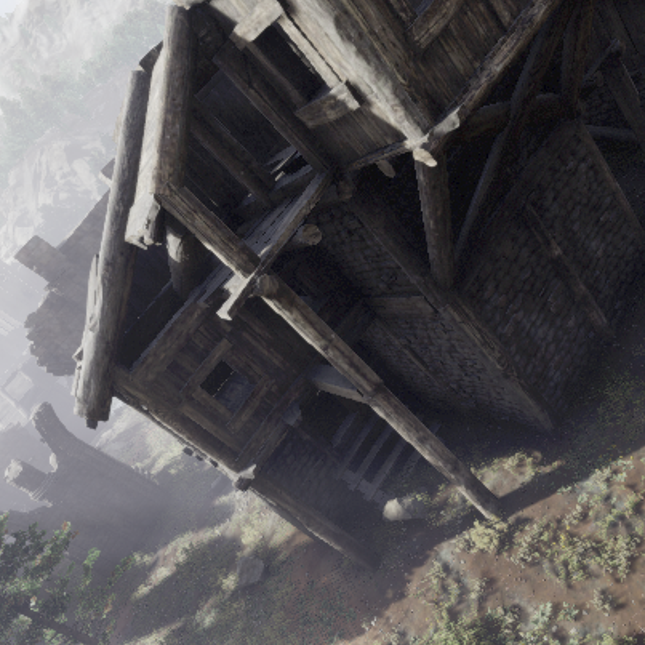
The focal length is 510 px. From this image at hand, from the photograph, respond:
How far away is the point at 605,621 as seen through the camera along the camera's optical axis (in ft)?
23.9

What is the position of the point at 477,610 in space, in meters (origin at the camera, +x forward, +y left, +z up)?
(8.84, -2.94, -5.48)

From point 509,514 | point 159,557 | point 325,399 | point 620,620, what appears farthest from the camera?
point 159,557

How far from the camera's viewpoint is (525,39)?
284 inches

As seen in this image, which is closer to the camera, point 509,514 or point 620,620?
point 620,620

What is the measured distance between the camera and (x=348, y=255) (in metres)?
10.5

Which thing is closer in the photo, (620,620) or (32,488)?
(620,620)

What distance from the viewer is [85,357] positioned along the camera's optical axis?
935 cm

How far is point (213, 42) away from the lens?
7.79 m

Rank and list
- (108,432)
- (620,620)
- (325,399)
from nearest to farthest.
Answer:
(620,620) → (325,399) → (108,432)

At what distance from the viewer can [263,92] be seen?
316 inches

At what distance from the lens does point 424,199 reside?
298 inches

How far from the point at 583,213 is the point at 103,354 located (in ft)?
32.8

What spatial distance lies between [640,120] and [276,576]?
1547 cm

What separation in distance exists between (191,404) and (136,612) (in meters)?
13.7

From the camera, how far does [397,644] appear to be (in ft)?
32.4

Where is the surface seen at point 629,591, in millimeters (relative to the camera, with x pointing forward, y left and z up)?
(7337, -4989, -4363)

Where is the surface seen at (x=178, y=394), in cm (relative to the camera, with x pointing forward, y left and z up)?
(1001, 271, -144)

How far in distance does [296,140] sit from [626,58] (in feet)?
41.7

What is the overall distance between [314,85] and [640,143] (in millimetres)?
9386

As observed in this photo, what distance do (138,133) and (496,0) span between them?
6.02m

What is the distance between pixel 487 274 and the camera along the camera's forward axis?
32.4ft

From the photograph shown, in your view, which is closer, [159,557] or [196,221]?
[196,221]
